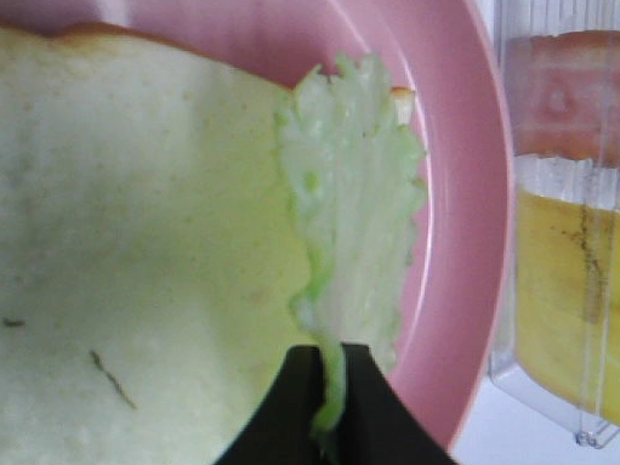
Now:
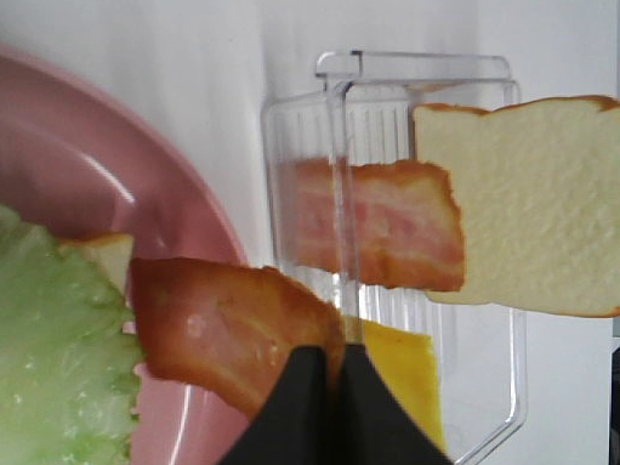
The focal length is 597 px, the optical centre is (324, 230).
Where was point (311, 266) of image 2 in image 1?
[544, 154]
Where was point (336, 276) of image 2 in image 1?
[586, 163]
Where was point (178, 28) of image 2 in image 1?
out of view
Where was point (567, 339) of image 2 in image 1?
out of view
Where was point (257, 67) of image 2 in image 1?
out of view
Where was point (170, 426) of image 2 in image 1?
[401, 311]
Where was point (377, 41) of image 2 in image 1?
out of view
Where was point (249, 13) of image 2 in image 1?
out of view
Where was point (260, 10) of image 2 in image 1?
out of view
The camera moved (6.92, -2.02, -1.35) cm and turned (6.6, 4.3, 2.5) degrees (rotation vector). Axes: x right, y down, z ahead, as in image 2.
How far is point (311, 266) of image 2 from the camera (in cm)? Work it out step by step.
Match in image 1: (544, 154)
Lens distortion: small
With the camera's turn undone = (544, 154) rotated by (-6.6, -4.3, -2.5) degrees = (491, 216)
Disparity in x = 491 - 311 = 180 px
Pixels from centre = 491 - 324 = 167 px
Depth = (focal length * move right - pixels from centre * move ahead) / disparity = (597 * 6.92 - 167 * (-1.35)) / 180 = (4131.24 - (-225.45)) / 180 = 4356.69 / 180 = 24.2 cm
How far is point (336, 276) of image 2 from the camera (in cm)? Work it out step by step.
Match in image 1: (586, 163)
Lens distortion: small
With the camera's turn undone = (586, 163) rotated by (-6.6, -4.3, -2.5) degrees = (531, 223)
Disparity in x = 531 - 336 = 195 px
Pixels from centre = 531 - 324 = 207 px
Depth = (focal length * move right - pixels from centre * move ahead) / disparity = (597 * 6.92 - 207 * (-1.35)) / 195 = (4131.24 - (-279.45)) / 195 = 4410.69 / 195 = 22.6 cm
